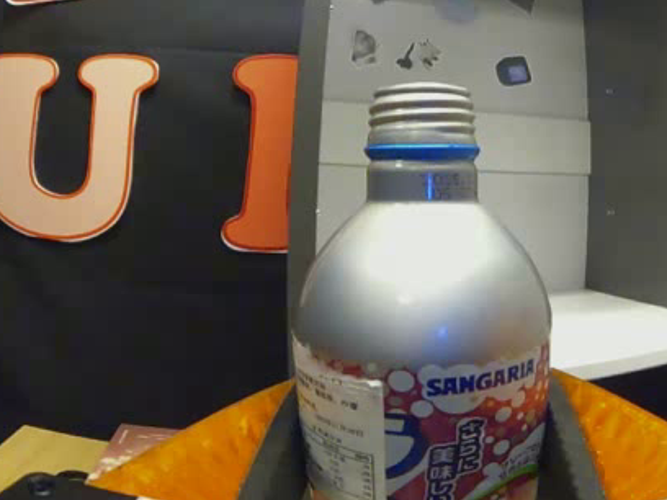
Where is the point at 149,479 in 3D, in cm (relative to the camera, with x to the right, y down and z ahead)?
(-4.0, 5.7, 9.8)

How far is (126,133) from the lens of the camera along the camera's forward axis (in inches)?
28.50

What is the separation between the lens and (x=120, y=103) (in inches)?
28.26

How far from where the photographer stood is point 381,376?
0.344ft

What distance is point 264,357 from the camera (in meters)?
0.77

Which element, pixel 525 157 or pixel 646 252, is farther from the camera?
pixel 525 157

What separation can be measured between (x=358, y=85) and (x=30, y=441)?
2.663ft

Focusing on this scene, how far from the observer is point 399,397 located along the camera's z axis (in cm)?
10.5

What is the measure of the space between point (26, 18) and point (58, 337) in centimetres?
58.7

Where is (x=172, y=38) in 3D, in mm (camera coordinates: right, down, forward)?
(-262, -354, 722)

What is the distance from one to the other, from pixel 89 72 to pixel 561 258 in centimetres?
74.7

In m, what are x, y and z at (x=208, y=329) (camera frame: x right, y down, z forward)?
(-0.186, 0.138, 0.760)

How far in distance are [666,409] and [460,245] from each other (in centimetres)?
48.0

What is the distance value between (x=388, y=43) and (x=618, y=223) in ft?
1.19

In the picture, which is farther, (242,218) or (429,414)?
(242,218)

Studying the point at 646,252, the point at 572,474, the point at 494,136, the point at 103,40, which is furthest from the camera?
the point at 103,40

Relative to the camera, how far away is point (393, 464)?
10.9 centimetres

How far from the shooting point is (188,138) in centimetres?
73.0

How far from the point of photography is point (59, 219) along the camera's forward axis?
28.84 inches

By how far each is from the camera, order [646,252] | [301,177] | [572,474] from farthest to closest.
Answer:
[646,252], [301,177], [572,474]

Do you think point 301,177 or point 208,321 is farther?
point 208,321

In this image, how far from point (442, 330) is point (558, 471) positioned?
0.05 m

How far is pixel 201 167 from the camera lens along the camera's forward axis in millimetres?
734
